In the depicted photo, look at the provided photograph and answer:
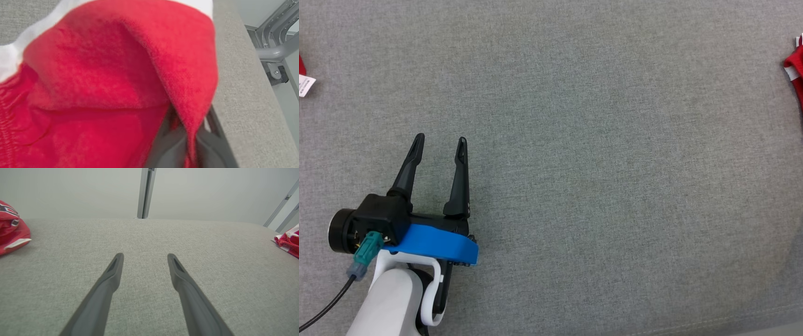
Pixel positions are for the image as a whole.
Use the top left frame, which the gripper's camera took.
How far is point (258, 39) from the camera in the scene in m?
0.751

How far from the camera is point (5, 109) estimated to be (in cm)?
15.8

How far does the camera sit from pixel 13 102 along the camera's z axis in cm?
16.0

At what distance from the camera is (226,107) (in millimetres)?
215

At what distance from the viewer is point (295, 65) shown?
2.153 feet

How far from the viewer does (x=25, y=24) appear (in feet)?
0.611

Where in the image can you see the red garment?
(78, 110)

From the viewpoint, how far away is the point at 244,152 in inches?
7.86
